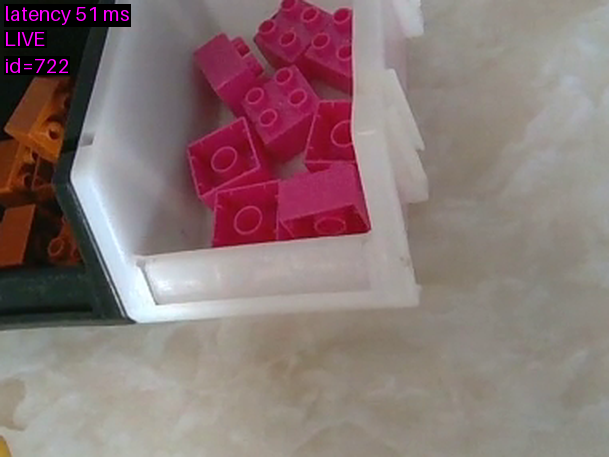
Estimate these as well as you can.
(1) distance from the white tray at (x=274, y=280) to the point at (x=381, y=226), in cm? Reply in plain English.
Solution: The point at (x=381, y=226) lies at a distance from the white tray at (x=274, y=280) of about 4.8 cm.
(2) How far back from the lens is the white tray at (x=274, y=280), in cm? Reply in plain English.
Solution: The white tray at (x=274, y=280) lies at roughly 23.2 cm from the camera.
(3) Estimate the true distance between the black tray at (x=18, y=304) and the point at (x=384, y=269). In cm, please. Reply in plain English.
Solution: distance from the black tray at (x=18, y=304) to the point at (x=384, y=269) is roughly 17.1 cm
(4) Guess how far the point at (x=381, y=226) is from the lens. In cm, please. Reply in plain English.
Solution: The depth at the point at (x=381, y=226) is 20.7 cm.
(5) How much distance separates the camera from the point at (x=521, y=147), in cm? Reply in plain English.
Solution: From where the picture was taken, the point at (x=521, y=147) is about 25.8 cm away.
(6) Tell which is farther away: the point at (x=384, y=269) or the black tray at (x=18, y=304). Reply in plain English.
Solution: Of the point at (x=384, y=269) and the black tray at (x=18, y=304), the one with the larger depth is the black tray at (x=18, y=304).
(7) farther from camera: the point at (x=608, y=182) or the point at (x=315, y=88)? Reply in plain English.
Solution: Of the point at (x=608, y=182) and the point at (x=315, y=88), the more distant from the viewpoint is the point at (x=315, y=88).
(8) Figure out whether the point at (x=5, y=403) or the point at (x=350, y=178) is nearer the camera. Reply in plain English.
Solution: Of the point at (x=350, y=178) and the point at (x=5, y=403), nearest the camera position is the point at (x=350, y=178).
